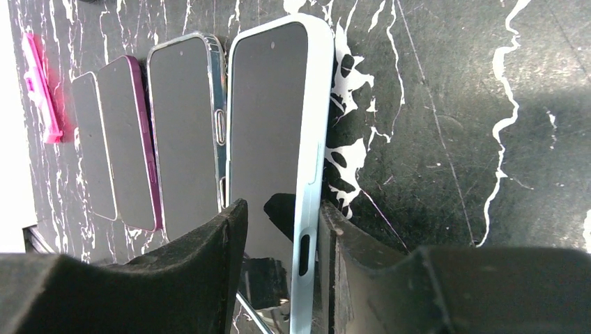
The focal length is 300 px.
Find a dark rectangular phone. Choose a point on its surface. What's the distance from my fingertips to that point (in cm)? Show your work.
Where the fingertips would meet: pixel (280, 205), depth ~ 14.9 cm
Dark rectangular phone: pixel (95, 167), depth ~ 31.4 cm
Ahead = object depth - fingertip depth = 31.4 - 14.9 = 16.5 cm
Right of the fingertips ~ -20.3 cm
Down from the fingertips ~ -2.0 cm
Straight-line distance = sqrt(ahead**2 + right**2 + down**2) = sqrt(16.5**2 + (-20.3)**2 + (-2.0)**2) = 26.2 cm
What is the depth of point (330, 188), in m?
0.15
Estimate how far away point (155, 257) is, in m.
0.08
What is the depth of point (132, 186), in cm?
26.5
